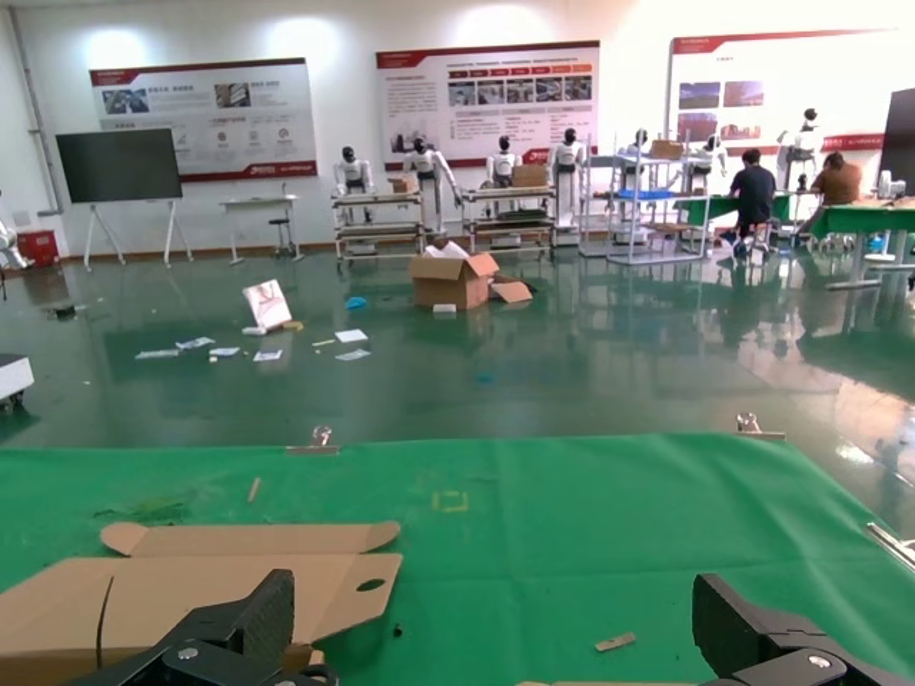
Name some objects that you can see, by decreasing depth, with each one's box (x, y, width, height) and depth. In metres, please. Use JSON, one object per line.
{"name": "black stool", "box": [267, 217, 29, 42], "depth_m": 7.303}
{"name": "white humanoid robot", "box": [548, 129, 38, 103], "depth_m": 7.098}
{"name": "white humanoid robot", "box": [335, 146, 41, 78], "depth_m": 7.050}
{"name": "white humanoid robot", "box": [403, 137, 59, 96], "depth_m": 7.027}
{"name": "white humanoid robot", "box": [485, 136, 37, 80], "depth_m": 7.008}
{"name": "white wall poster", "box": [376, 41, 223, 128], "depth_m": 6.939}
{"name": "white wall poster", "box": [90, 59, 227, 123], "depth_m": 6.724}
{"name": "white humanoid robot", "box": [776, 109, 46, 81], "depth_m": 6.657}
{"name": "black display screen", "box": [57, 129, 126, 74], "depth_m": 6.632}
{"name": "green table", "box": [675, 194, 117, 32], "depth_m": 6.268}
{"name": "green table", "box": [811, 206, 104, 84], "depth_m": 4.659}
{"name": "open cardboard box", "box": [409, 253, 123, 57], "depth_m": 4.323}
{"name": "white paper sheet", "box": [335, 329, 34, 14], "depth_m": 4.197}
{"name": "green table", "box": [0, 434, 915, 252], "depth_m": 0.530}
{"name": "open cardboard box", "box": [0, 522, 402, 164], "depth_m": 0.416}

